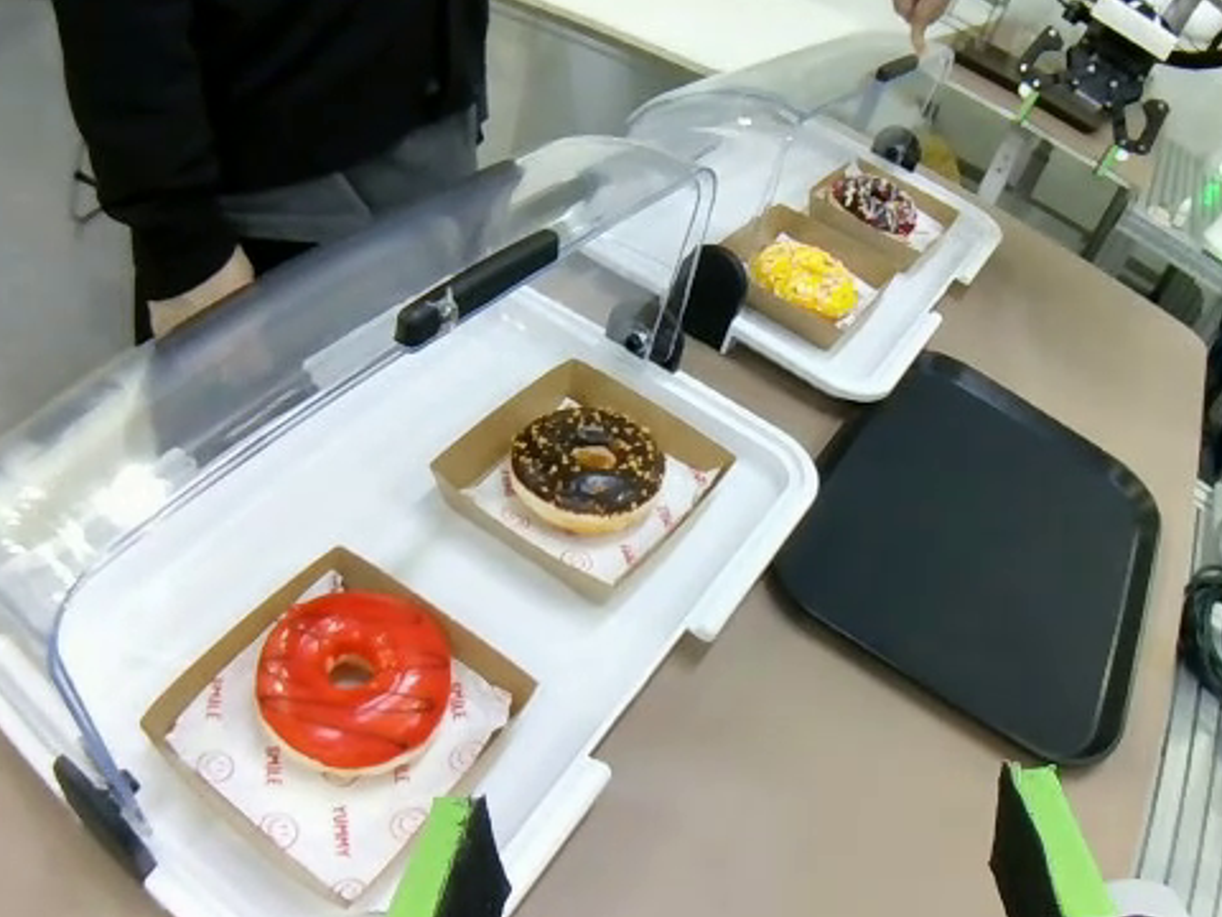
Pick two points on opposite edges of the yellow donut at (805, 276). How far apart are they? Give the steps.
True span ≈ 9.0 cm
Edges: (760, 253), (855, 301)
Apparent span = √((855 - 760)² + (301 - 253)²) = 106 px
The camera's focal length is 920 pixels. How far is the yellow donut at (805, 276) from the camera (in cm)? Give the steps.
Depth = focal length · true span / apparent span = 920 · 9.0 / 106 = 78.1 cm
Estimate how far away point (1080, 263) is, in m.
1.03
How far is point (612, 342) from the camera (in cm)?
63.6
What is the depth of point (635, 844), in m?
0.43
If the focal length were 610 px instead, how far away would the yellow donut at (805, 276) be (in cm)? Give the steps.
Depth = focal length · true span / apparent span = 610 · 9.0 / 106 = 51.8 cm
